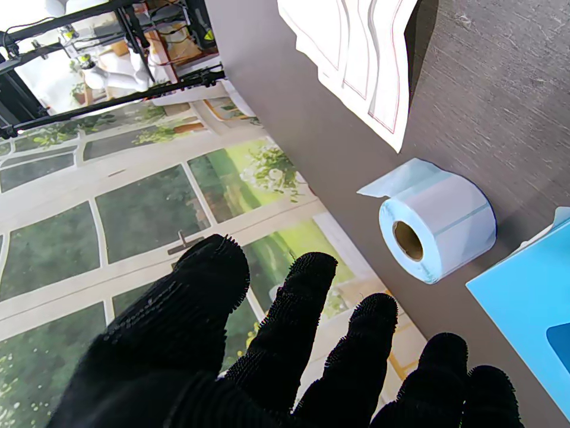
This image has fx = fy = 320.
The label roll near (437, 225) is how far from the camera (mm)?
around 255 mm
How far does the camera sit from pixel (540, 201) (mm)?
around 216 mm
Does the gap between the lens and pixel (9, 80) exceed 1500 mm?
yes
